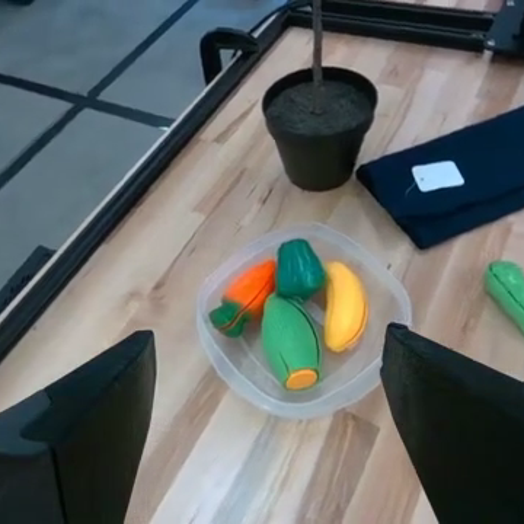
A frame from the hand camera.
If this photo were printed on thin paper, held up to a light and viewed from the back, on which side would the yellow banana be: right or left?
left
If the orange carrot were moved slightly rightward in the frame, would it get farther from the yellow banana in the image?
no
